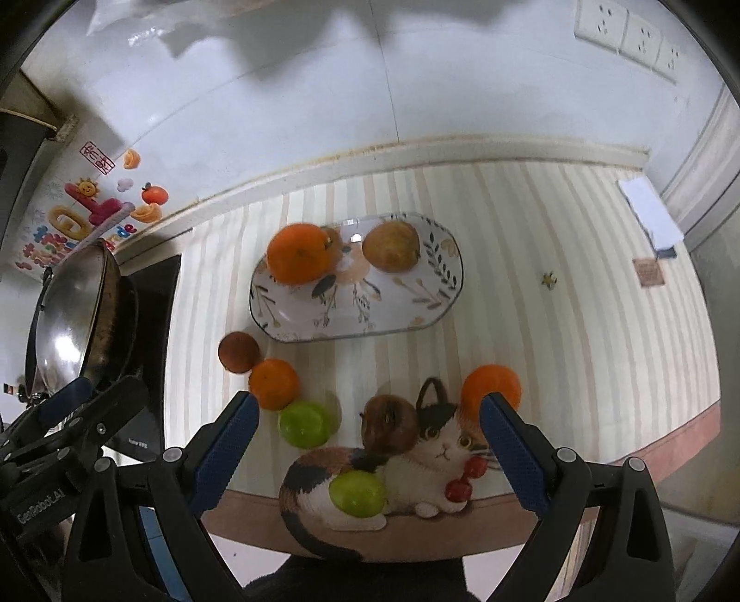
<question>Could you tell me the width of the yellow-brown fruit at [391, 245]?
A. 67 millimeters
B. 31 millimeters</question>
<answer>A</answer>
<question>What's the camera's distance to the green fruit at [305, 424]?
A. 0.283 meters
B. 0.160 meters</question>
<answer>A</answer>
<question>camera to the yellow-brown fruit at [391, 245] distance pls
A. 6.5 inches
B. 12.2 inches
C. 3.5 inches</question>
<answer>B</answer>
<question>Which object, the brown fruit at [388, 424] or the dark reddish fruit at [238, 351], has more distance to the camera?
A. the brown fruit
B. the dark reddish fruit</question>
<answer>B</answer>
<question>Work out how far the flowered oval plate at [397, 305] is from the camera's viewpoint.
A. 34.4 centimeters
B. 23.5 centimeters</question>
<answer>A</answer>
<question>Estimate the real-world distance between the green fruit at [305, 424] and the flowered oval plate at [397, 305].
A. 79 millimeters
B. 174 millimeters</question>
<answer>B</answer>
